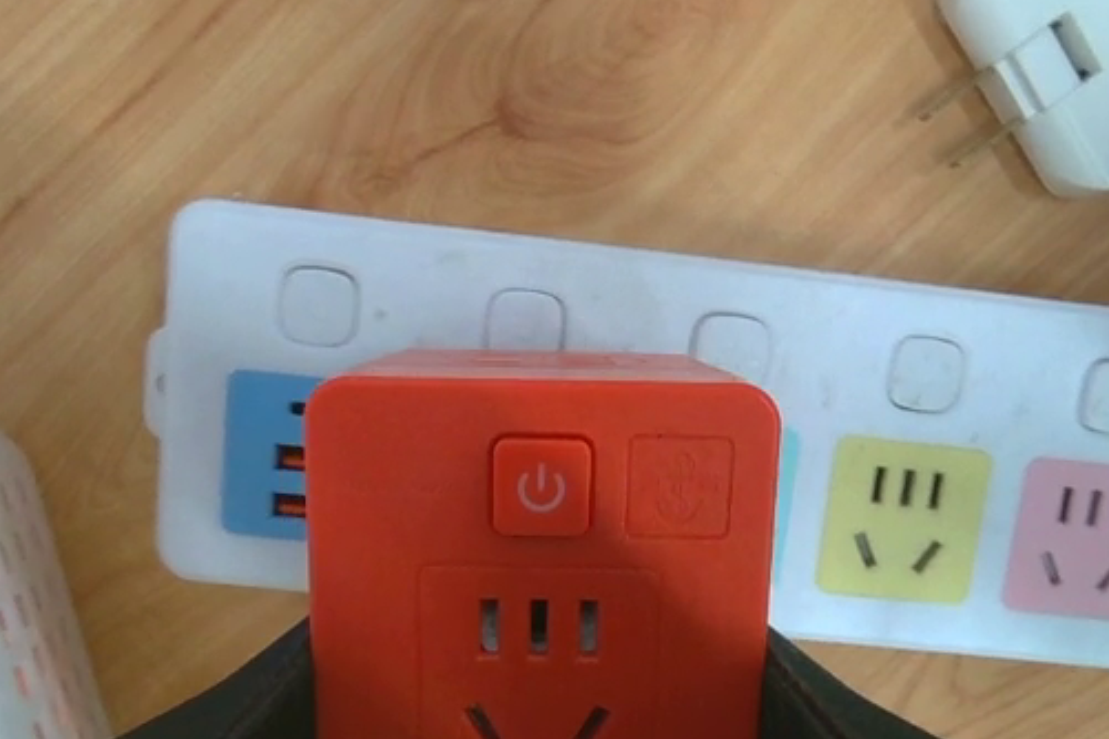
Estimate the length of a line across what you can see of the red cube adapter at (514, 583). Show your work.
Physical size ≈ 5.6 cm
Opposite edges: (310, 580), (766, 587)
Size in pixels = sqrt((766 - 310)^2 + (587 - 580)^2) = 456 px
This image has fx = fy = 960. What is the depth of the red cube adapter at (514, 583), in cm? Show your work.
Distance from the camera = focal length * physical size / size in pixels = 960 * 5.6 / 456 = 11.8 cm
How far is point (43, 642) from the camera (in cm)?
19.2
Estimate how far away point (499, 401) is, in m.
0.114
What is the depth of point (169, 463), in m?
0.195
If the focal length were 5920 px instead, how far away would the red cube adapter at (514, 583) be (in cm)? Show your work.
Distance from the camera = focal length * physical size / size in pixels = 5920 * 5.6 / 456 = 72.7 cm
